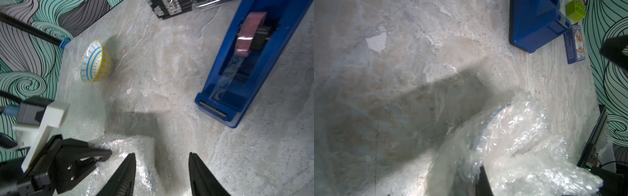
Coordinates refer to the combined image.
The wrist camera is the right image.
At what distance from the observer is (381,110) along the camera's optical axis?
107 mm

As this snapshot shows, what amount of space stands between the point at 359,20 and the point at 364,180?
0.14 meters

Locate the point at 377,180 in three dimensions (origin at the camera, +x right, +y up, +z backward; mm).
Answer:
(-87, -73, -104)

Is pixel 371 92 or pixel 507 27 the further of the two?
pixel 507 27

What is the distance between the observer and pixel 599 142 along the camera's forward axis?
394mm

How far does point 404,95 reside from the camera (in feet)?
0.38

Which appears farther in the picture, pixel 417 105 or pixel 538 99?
pixel 538 99

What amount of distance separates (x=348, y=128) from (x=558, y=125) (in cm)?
37.8

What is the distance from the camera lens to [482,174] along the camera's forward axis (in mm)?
73

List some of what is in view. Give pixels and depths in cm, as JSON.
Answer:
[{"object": "blue tape dispenser", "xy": [534, 25], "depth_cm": 16.6}, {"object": "small blue card box", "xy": [575, 44], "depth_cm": 29.1}]

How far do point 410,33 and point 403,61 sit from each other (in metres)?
0.03

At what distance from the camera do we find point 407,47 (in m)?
0.12

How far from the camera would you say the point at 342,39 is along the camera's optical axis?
0.10 m

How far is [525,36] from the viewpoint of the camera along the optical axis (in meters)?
0.18

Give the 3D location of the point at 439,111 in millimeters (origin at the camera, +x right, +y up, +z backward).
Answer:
(-36, -14, -134)

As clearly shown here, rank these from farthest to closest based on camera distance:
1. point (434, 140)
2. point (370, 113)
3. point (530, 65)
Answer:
point (530, 65), point (434, 140), point (370, 113)

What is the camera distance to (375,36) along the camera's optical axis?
107mm

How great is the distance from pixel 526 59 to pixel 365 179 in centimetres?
27.8
